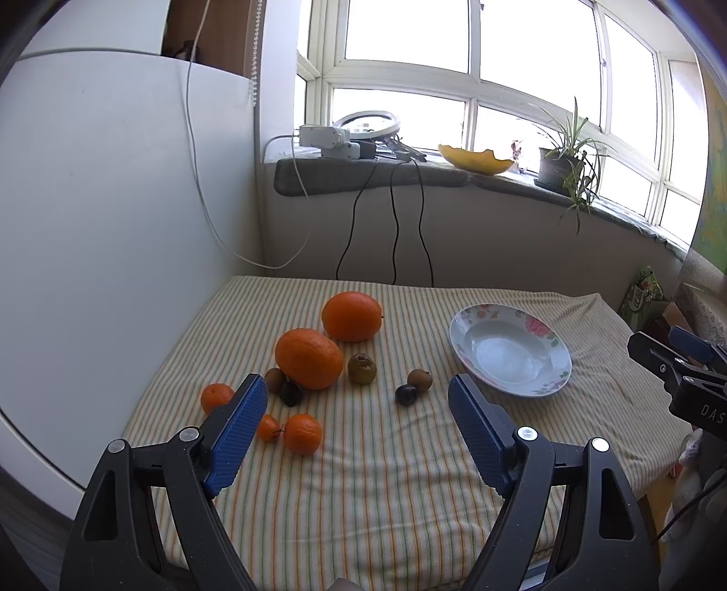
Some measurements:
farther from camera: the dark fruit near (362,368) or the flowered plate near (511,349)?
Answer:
flowered plate
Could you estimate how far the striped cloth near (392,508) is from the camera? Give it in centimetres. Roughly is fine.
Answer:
18
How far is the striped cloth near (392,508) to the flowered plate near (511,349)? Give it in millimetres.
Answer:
268
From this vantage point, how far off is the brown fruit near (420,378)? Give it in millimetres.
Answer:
289
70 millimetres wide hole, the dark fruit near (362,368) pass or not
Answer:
yep
